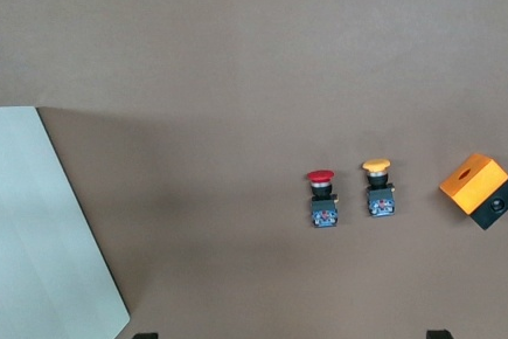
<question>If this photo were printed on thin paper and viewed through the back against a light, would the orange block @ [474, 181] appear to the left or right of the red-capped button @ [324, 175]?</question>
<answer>left</answer>
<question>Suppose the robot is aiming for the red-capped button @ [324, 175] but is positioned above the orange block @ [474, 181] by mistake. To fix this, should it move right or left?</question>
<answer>left</answer>
